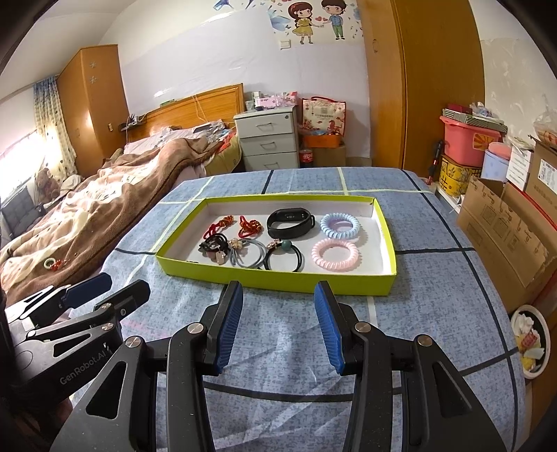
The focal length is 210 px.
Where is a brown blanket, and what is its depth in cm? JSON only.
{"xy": [107, 214], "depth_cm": 59.7}
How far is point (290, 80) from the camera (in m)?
1.441
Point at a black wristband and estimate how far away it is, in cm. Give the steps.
Pixel: (298, 214)
Endpoints: (266, 225), (314, 221)
Apparent span = √((314 − 266)² + (225 − 221)²) = 48 px
Actual span ≈ 6.9 cm
Distance = focal length × actual span ÷ apparent span = 210 × 6.9 ÷ 48 = 30.2 cm
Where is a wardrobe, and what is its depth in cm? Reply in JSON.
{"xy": [407, 105], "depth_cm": 76.1}
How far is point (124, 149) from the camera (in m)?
1.804
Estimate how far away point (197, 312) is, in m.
0.209
